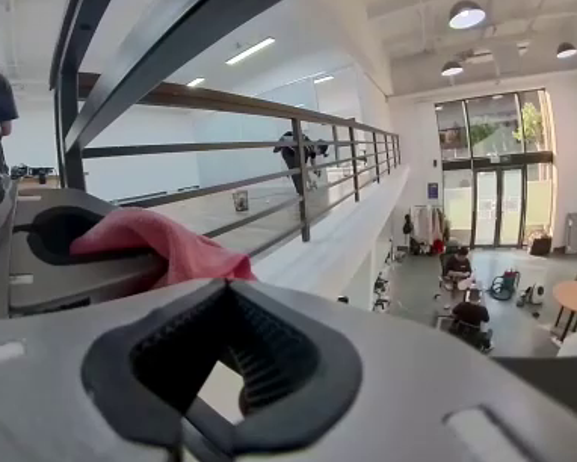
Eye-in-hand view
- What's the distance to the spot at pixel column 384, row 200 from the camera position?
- 2.92 metres
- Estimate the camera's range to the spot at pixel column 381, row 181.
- 3.75 metres
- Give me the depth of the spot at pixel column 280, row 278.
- 1.18 metres
